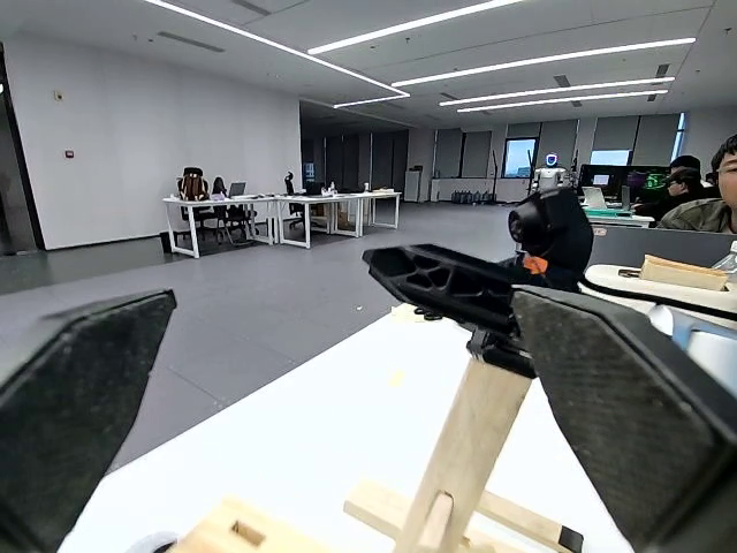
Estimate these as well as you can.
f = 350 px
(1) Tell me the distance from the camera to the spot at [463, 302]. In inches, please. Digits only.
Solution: 6.4
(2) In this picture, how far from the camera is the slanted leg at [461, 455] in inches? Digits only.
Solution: 8.8
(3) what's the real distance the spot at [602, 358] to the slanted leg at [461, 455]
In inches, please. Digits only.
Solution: 7.4
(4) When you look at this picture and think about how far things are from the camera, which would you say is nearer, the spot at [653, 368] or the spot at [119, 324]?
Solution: spot at [653, 368]
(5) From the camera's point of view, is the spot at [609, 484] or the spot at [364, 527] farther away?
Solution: spot at [364, 527]
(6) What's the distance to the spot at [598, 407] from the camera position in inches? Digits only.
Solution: 2.5
